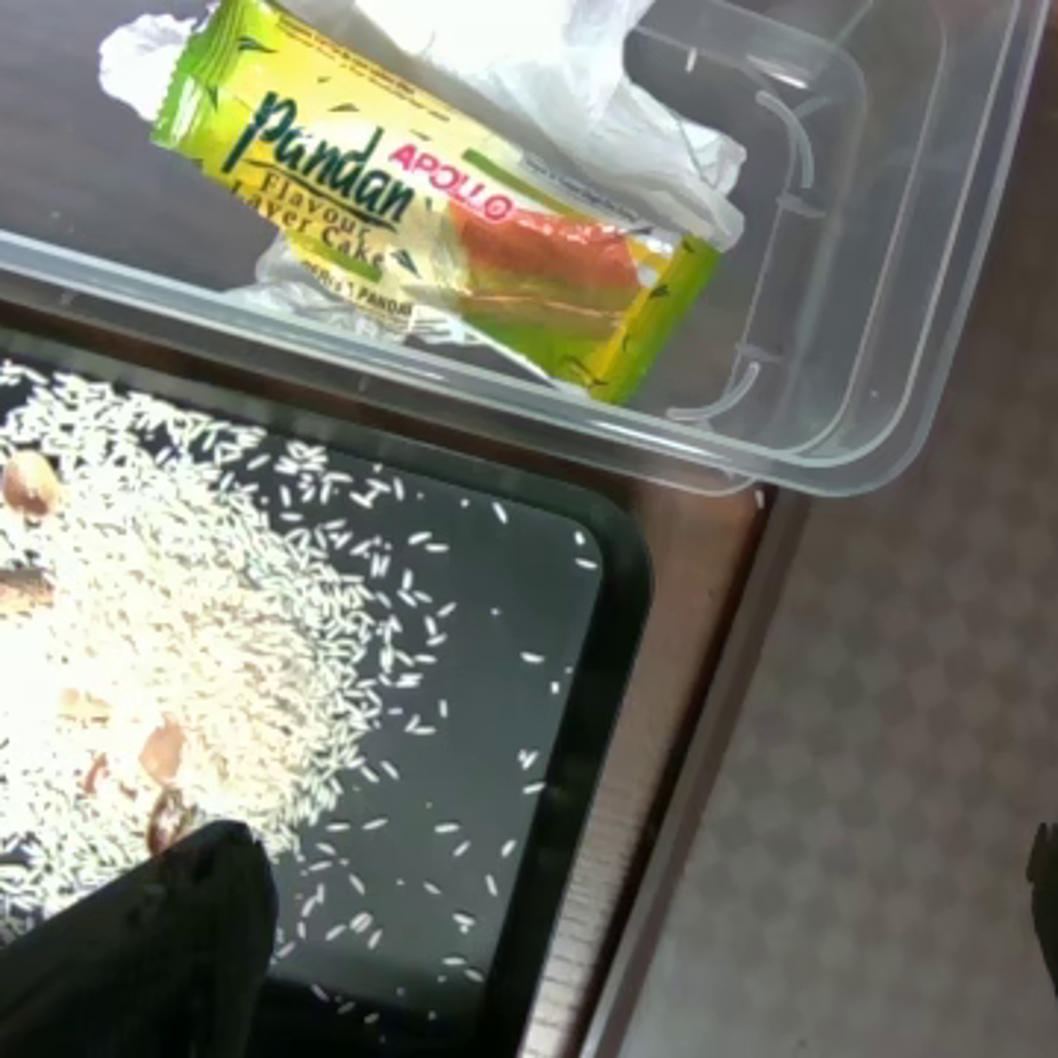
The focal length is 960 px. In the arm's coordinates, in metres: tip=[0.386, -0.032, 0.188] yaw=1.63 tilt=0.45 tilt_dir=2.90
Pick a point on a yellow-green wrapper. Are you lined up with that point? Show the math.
Yellow-green wrapper: at (433, 221)
Going straight down, the gripper lands at: (549, 625)
Error right in the image ≈ -0.033 m
Error up in the image ≈ 0.110 m
Image right, in the arm's axes = (cos(yaw), sin(yaw)) = (cos(1.63), sin(1.63)) = (-0.059, 0.998)
Image up, in the arm's axes = (-sin(yaw), cos(yaw)) = (-0.998, -0.059)
Move = error right · image right + error up · image up = -0.033 · (-0.059, 0.998) + 0.110 · (-0.998, -0.059) = (-0.108, -0.039) m
Goal = tip + move = (0.386, -0.032) + (-0.108, -0.039) = (0.278, -0.071) m
Length of the move = √((-0.108)² + (-0.039)²) = 0.115 m
Lined up (within 0.02 m)? 0.115 ≥ 0.02, so no
